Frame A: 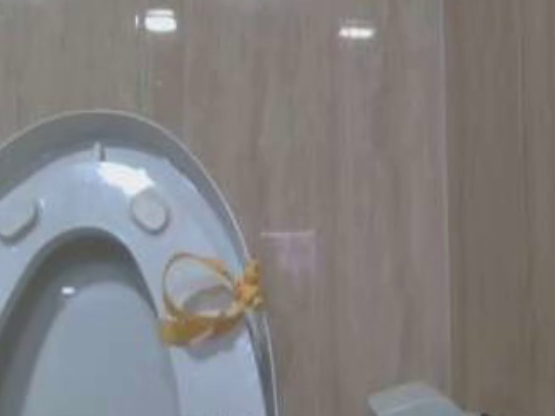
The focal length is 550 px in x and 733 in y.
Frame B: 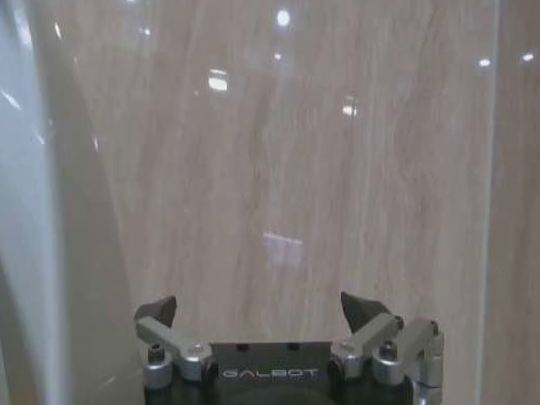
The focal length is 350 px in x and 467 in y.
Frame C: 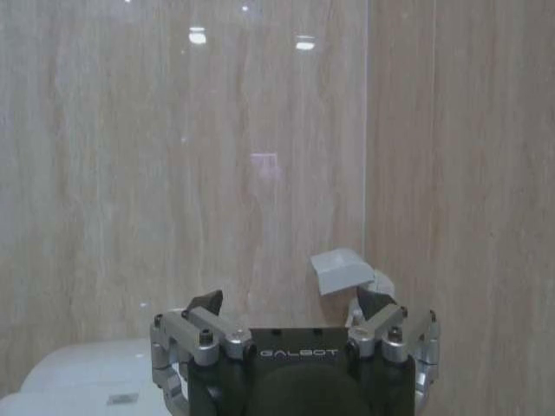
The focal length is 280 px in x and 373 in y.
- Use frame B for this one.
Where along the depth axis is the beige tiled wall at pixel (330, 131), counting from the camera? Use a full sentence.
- In camera coordinates, the beige tiled wall at pixel (330, 131) has a depth of 51.1cm.
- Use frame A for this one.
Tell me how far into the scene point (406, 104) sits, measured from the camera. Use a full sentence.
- The camera sees point (406, 104) at a depth of 83.9cm.
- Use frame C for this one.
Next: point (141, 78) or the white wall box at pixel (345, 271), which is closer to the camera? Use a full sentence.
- Point (141, 78) and the white wall box at pixel (345, 271) differ in depth, and the closer of them is the white wall box at pixel (345, 271).
